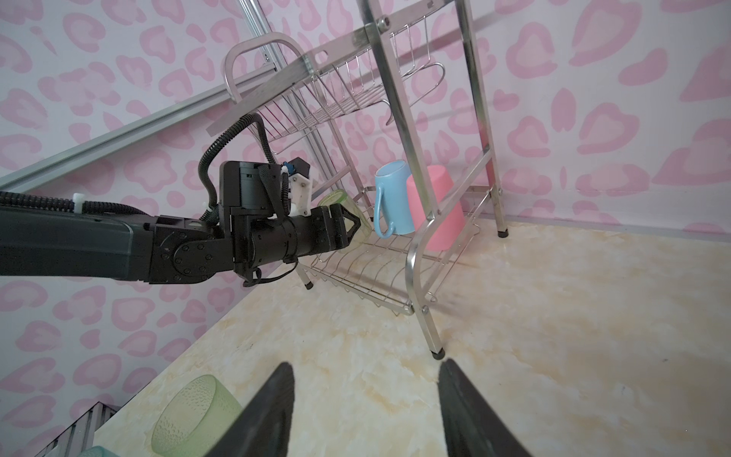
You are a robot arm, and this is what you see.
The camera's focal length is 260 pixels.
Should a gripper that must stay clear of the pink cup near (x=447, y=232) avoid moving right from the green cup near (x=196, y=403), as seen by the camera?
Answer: yes
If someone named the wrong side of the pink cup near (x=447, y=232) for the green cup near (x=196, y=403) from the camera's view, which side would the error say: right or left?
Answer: right
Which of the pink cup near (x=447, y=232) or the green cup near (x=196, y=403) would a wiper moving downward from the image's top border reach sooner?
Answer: the pink cup
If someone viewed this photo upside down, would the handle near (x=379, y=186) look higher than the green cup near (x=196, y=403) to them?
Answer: no
